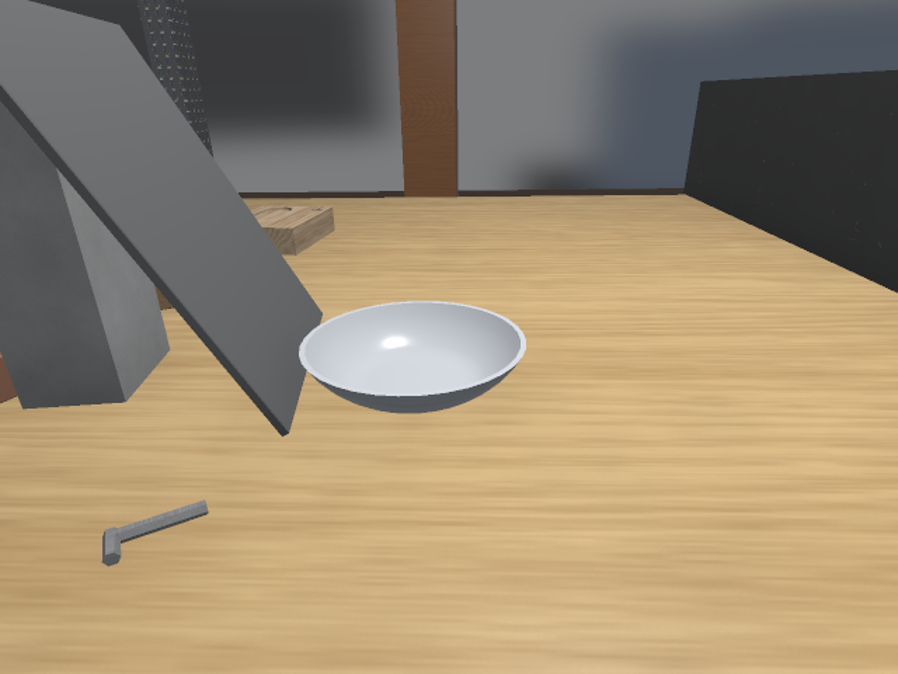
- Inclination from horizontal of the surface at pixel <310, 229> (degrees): 89
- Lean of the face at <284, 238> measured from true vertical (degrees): 0
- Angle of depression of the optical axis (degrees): 24
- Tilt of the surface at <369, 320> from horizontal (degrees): 55
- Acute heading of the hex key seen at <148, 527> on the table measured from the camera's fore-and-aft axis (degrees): 61
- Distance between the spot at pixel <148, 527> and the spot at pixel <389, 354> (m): 0.16
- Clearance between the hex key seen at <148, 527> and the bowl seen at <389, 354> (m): 0.07
